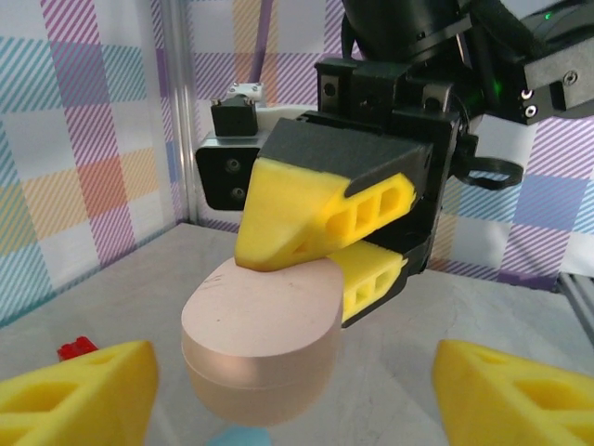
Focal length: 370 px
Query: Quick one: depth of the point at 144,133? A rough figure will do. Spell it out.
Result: Six hundred ninety millimetres
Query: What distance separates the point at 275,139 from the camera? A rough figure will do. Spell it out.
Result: One hundred twenty-seven millimetres
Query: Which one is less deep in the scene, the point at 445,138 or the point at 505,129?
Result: The point at 445,138
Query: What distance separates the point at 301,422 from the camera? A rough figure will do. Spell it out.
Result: Three hundred forty-eight millimetres
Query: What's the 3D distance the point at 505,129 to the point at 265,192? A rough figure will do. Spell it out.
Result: Five hundred ninety-nine millimetres
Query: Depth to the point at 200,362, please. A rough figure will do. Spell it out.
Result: Eighty-six millimetres
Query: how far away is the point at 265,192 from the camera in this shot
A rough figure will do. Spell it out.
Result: One hundred thirteen millimetres
